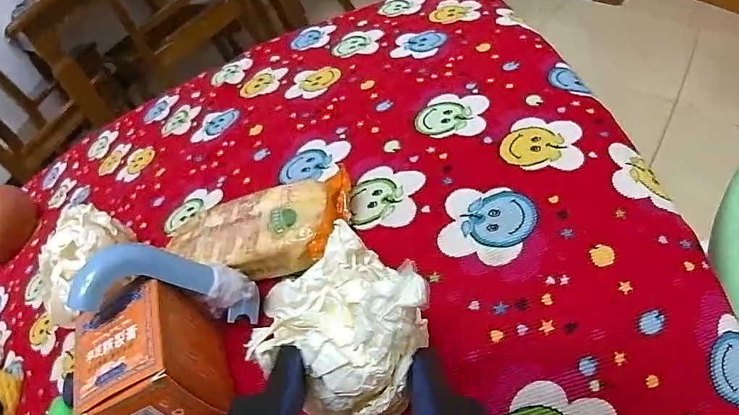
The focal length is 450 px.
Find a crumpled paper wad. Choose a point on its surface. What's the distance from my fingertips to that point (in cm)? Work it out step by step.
Where the fingertips would meet: at (365, 368), depth ≈ 12.9 cm
Crumpled paper wad: at (350, 321), depth ≈ 11.9 cm
Forward = object depth - fingertip depth = 11.9 - 12.9 = -1.0 cm
Right of the fingertips ≈ -0.4 cm
Down from the fingertips ≈ -1.6 cm
Total distance = sqrt(forward^2 + right^2 + down^2) = sqrt((-1.0)^2 + (-0.4)^2 + (-1.6)^2) = 1.9 cm
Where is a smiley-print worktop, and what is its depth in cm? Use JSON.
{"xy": [525, 212], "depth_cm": 16.2}
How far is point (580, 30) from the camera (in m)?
1.17
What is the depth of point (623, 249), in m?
0.14
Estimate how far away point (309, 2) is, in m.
1.92
